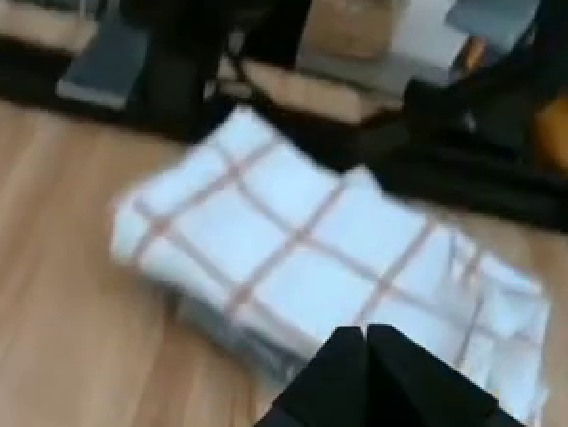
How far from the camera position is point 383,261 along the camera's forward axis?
35.9 centimetres

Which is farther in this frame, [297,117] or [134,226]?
[297,117]

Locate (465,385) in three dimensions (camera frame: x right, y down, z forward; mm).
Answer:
(23, 22, 78)

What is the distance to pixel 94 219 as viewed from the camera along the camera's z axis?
0.406 m

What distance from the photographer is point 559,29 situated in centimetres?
25.7

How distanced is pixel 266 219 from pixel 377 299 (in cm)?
7.9

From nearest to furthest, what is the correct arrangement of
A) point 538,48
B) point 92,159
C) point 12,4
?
point 538,48, point 92,159, point 12,4

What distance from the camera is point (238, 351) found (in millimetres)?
340

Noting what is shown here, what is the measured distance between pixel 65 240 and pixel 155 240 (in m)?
0.092

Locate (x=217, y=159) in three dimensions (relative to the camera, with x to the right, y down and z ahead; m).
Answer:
(-0.039, -0.031, 0.369)

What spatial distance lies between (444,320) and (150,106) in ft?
0.930

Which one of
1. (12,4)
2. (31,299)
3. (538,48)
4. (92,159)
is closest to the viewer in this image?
(538,48)

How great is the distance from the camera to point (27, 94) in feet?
1.597

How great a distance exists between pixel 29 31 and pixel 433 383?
0.609 metres

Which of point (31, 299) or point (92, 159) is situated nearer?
point (31, 299)

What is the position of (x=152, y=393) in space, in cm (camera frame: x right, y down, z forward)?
(-6.7, 9.1, 30.8)

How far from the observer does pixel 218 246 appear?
0.335 m

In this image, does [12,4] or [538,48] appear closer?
[538,48]

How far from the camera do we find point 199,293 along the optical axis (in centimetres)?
31.8

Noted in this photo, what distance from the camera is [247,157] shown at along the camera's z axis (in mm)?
379

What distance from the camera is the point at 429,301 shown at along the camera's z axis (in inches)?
13.64

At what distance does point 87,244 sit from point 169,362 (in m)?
0.104

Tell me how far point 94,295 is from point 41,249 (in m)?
0.048
